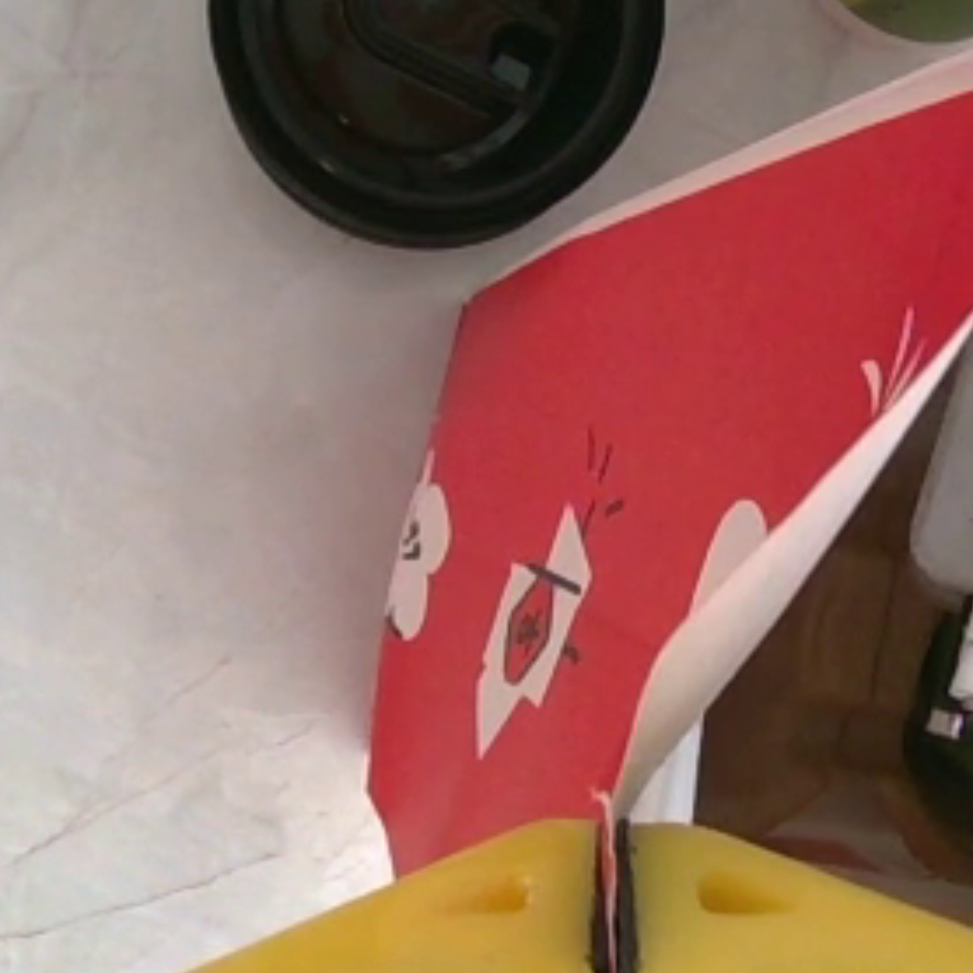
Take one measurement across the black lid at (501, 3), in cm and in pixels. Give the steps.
Actual size ≈ 9.0 cm
Edges: (211, 3), (663, 3)
Apparent size = 663 - 211 = 452 px
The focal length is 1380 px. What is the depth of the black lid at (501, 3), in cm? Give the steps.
Depth = focal length × actual size / apparent size = 1380 × 9.0 / 452 = 27.5 cm
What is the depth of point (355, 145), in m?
0.281
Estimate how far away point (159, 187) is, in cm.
31.0
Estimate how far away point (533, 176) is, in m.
0.285
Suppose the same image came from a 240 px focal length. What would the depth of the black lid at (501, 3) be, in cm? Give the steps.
Depth = focal length × actual size / apparent size = 240 × 9.0 / 452 = 4.8 cm
